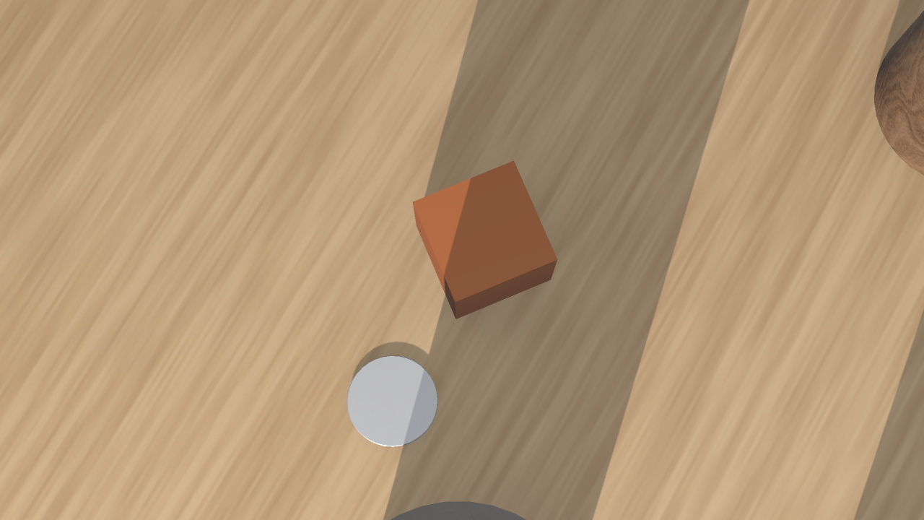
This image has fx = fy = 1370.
Operator: Range to the cube at (484,239)?
Robot: 14.4 in
Operator: How far is the cube at (484,239) away from the coin at (392,401)?
Robot: 2.2 in
Operator: The coin at (392,401) is how far from the camera?
Robot: 15.2 in
Operator: distance from camera to the point at (316,208)?
Robot: 15.7 in
